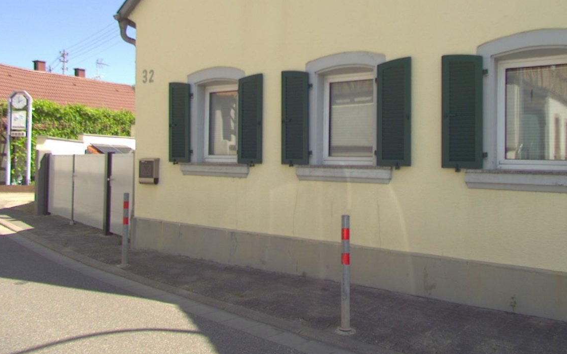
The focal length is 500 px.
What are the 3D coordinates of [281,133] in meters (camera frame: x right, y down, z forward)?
(-0.03, -0.57, 6.66)

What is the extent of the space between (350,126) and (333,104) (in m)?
0.37

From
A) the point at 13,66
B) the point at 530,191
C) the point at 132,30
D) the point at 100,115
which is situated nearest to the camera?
the point at 530,191

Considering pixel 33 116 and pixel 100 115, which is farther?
pixel 100 115

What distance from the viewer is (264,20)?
677 cm

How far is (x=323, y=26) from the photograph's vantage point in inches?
245

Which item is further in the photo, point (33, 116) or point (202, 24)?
point (33, 116)

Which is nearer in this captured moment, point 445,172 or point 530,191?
point 530,191

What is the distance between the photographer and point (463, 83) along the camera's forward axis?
523 centimetres

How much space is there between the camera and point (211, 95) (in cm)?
774

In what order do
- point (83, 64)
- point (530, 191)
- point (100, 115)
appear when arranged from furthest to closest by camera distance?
point (83, 64) > point (100, 115) > point (530, 191)

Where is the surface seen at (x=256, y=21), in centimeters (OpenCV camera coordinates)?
(-37, -210, 685)

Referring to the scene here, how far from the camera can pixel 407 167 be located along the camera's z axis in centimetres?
568

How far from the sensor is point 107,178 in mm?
9774

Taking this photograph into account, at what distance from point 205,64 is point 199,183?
5.65ft

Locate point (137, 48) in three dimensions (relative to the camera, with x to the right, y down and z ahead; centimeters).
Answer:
(-240, -207, 819)

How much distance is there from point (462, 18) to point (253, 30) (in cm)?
283

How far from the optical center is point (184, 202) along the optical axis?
771cm

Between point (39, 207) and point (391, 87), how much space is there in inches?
426

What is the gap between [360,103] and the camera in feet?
20.7

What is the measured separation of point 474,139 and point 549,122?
75cm

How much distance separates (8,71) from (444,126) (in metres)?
31.7

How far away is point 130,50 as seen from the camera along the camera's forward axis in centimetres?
817
